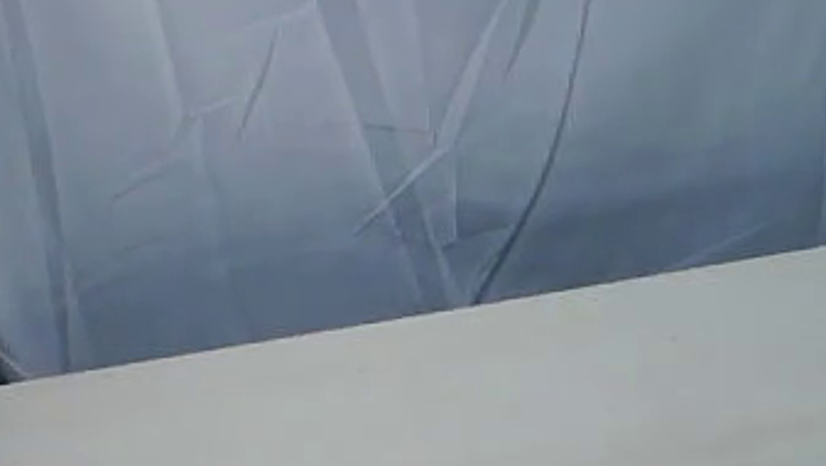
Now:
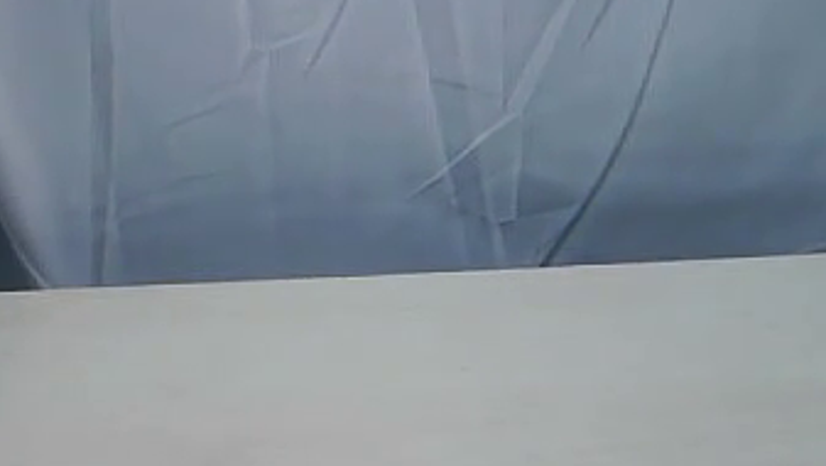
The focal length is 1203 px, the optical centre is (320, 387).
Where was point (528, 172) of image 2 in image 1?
[464, 198]
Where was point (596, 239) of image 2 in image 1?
[536, 253]
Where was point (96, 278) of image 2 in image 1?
[64, 356]
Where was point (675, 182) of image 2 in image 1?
[606, 191]
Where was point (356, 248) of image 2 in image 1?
[307, 287]
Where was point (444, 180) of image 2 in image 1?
[385, 214]
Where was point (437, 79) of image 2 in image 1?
[367, 123]
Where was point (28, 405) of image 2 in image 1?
out of view
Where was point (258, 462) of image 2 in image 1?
out of view
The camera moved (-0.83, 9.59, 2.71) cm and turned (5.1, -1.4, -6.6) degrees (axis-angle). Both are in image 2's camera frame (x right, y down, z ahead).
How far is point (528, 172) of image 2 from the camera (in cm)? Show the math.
Match in image 1: (464, 198)
Lens distortion: small
With the camera's turn undone = (464, 198) rotated by (-5.1, 1.4, 6.6) degrees = (507, 325)
Disparity in y = 325 − 172 = 153 px
Pixels from centre = 325 − 387 = -62 px
Depth = (focal length × move down − pixels from centre × move ahead) ÷ disparity = (1203 × 9.59 − (-62) × 2.71) ÷ 153 = (11536.77 − (-168.02)) ÷ 153 = 11704.79 ÷ 153 = 76.5 cm
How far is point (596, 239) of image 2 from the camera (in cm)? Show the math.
Match in image 1: (536, 253)
Lens distortion: small
With the camera's turn undone = (536, 253) rotated by (-5.1, 1.4, 6.6) degrees = (573, 387)
Disparity in y = 387 − 239 = 148 px
Pixels from centre = 387 − 387 = 0 px
Depth = (focal length × move down − pixels from centre × move ahead) ÷ disparity = (1203 × 9.59 − 0 × 2.71) ÷ 148 = (11536.77 − 0) ÷ 148 = 11536.77 ÷ 148 = 78.0 cm
